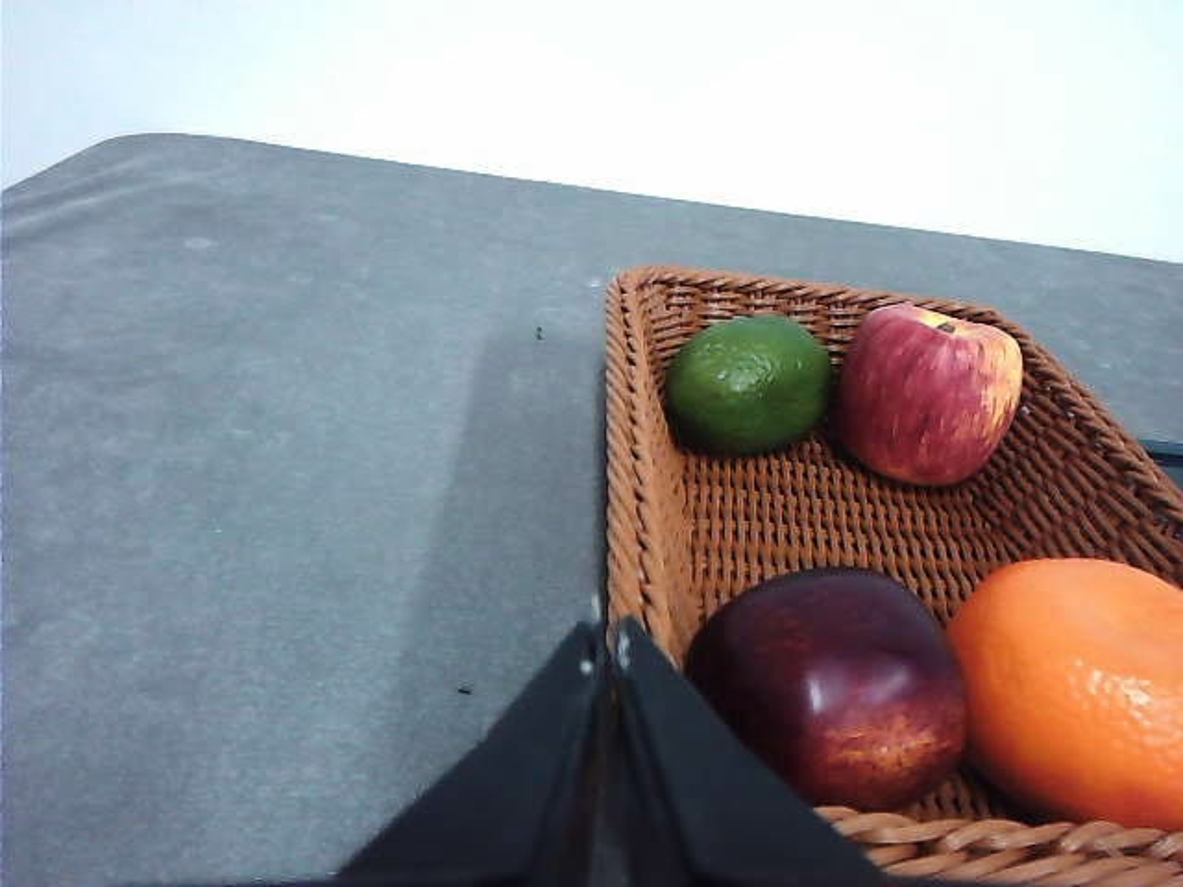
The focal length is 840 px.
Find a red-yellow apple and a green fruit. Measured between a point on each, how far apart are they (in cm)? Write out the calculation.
Red-yellow apple: pixel (930, 383), depth ≈ 32.8 cm
Green fruit: pixel (749, 379), depth ≈ 33.6 cm
Gap across the image ≈ 6.9 cm
Depth gap = 33.6 - 32.8 = 0.8 cm
Distance = √(gap across the image² + depth gap²) = √(6.9² + 0.8²) = 6.9 cm
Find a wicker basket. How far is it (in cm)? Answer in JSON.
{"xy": [699, 525], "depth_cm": 32.3}
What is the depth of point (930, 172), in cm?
70.9
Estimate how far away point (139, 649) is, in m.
0.257
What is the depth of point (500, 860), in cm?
7.1
